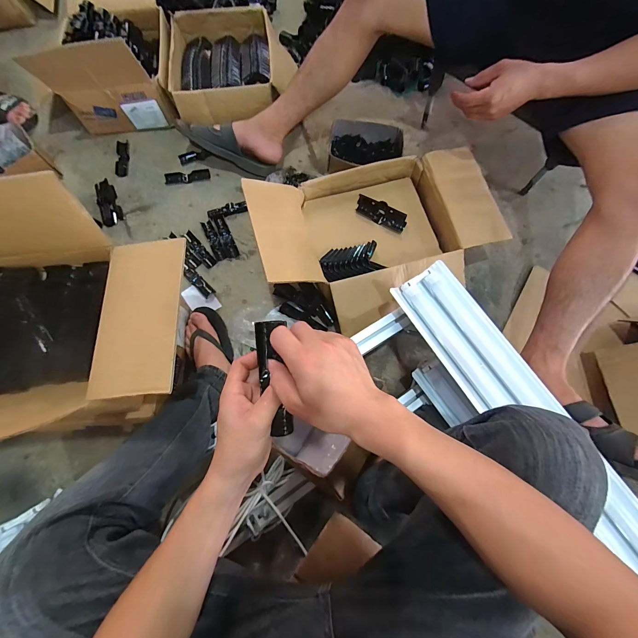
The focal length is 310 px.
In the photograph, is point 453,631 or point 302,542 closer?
point 453,631

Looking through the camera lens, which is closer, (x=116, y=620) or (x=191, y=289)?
(x=116, y=620)

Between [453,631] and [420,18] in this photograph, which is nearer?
[453,631]

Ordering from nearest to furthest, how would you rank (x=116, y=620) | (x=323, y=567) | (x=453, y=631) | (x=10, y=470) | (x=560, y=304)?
(x=116, y=620)
(x=453, y=631)
(x=323, y=567)
(x=560, y=304)
(x=10, y=470)

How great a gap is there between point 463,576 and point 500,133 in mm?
1222

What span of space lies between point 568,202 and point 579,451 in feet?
2.971

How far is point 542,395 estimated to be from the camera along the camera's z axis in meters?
0.510

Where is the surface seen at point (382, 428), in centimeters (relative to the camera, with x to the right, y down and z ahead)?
(5.8, 10.0, 28.0)

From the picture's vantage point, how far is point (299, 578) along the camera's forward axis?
506mm

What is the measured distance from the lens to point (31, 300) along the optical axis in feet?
1.787

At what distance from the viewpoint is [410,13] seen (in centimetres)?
69.7

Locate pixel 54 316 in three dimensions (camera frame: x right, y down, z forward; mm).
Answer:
(-457, -4, 529)

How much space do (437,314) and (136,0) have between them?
4.131 ft

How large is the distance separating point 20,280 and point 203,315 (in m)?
0.327

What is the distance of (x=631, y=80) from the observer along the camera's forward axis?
575mm

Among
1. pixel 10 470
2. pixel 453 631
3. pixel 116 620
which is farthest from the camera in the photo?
pixel 10 470

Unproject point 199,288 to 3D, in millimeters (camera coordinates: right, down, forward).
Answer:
(-314, -79, 806)

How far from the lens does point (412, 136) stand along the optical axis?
974 millimetres

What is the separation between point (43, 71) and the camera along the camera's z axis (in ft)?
2.605

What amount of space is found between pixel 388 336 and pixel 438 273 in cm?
15.4

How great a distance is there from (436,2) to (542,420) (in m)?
0.895

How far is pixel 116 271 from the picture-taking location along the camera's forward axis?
532mm

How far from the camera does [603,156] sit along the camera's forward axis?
0.579m
